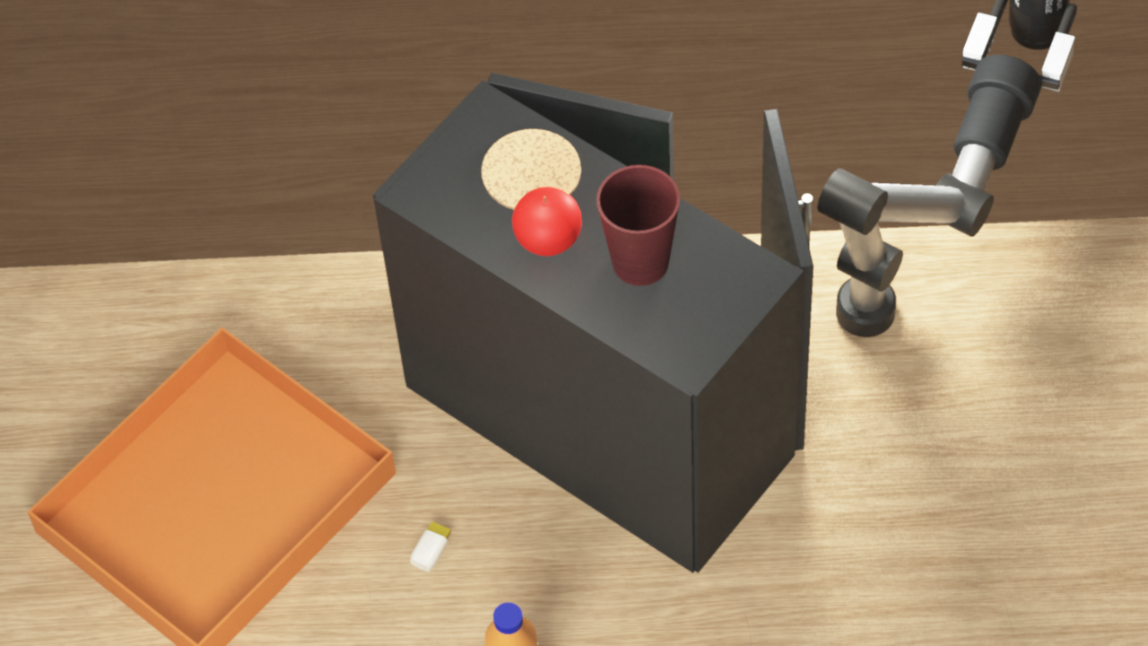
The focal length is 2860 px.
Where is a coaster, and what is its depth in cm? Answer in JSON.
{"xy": [529, 165], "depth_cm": 295.7}
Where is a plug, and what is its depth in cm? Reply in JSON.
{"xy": [430, 546], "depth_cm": 312.8}
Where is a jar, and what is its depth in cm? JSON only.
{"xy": [1036, 21], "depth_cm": 328.6}
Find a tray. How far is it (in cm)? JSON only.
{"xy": [213, 493], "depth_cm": 319.1}
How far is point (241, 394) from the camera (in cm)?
326.0
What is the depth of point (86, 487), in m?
3.20
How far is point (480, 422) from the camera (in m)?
3.19
